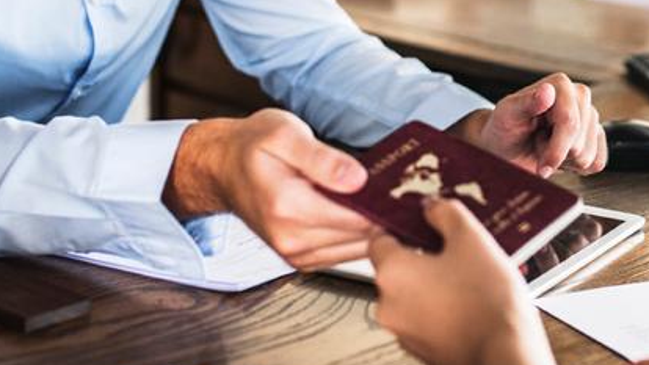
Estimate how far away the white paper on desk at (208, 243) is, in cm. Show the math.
Endpoints: (69, 259), (282, 259)
Real span ≈ 19.2 cm
Apparent span = 282 − 69 = 213 px
Focal length ≈ 1530 px
Depth = focal length × real span ÷ apparent span = 1530 × 19.2 ÷ 213 = 137.9 cm
